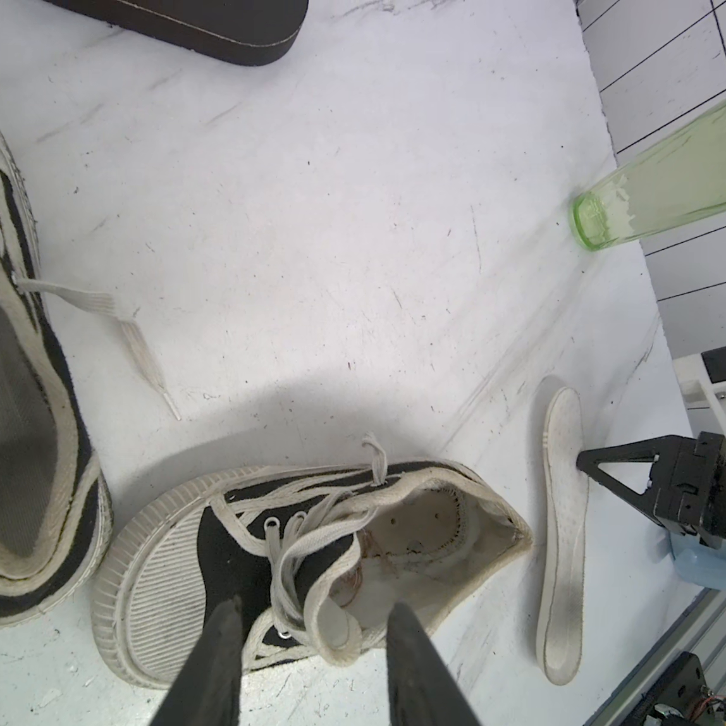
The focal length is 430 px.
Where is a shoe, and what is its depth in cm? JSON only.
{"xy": [324, 544], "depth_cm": 19.1}
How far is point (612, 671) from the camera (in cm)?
39.4
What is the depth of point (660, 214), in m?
0.37
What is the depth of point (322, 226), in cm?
30.7
